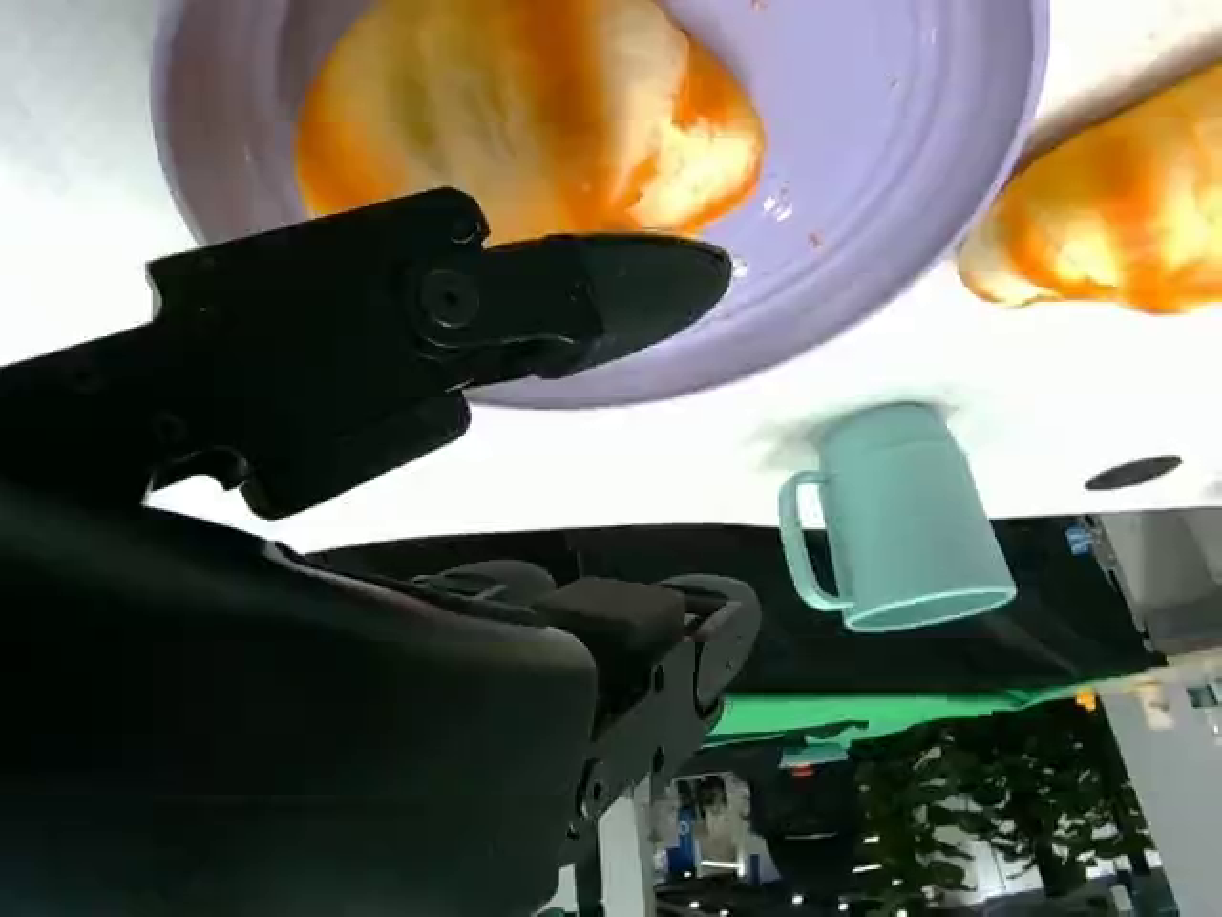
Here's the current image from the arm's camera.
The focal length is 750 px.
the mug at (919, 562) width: 9.2 cm
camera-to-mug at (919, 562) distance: 32.0 cm
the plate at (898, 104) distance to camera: 18.1 cm
